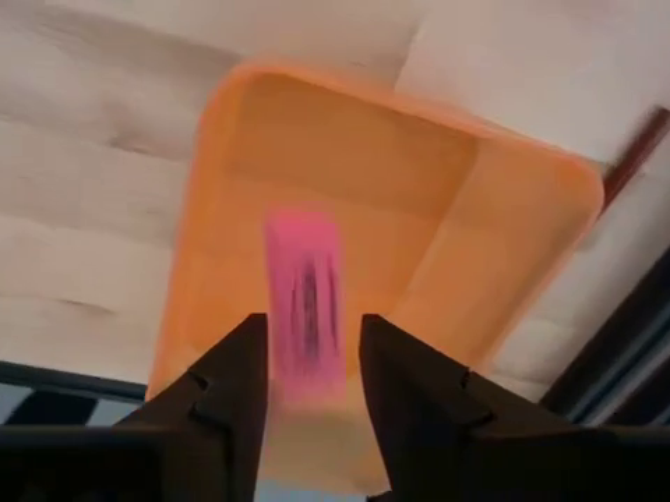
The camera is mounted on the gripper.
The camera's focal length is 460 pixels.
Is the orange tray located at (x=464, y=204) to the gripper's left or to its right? right
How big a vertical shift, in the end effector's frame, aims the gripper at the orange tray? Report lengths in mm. 7 up
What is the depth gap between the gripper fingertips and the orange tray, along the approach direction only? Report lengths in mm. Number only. 96
